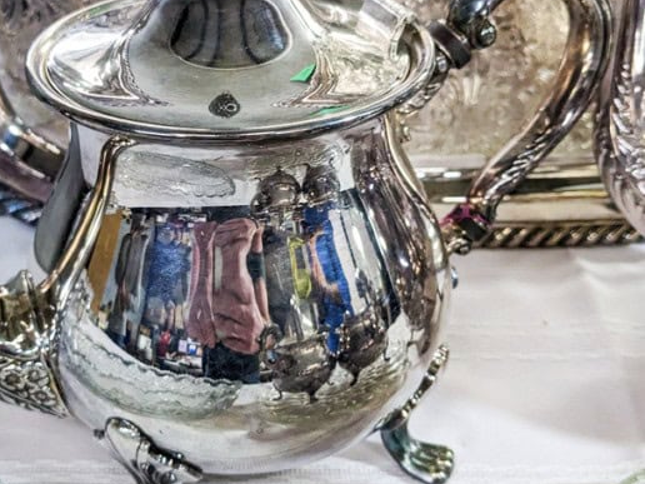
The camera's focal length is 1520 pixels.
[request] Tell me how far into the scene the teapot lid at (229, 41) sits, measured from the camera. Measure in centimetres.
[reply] The teapot lid at (229, 41) sits about 46.8cm away.
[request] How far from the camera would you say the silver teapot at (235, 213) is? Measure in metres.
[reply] About 0.462m.
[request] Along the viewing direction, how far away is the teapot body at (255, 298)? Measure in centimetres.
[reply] Estimated at 46.7cm.
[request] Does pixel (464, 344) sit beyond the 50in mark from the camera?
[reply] No.
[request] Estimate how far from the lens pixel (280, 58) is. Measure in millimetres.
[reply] The depth is 470mm.
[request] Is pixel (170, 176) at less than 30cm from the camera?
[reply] No.
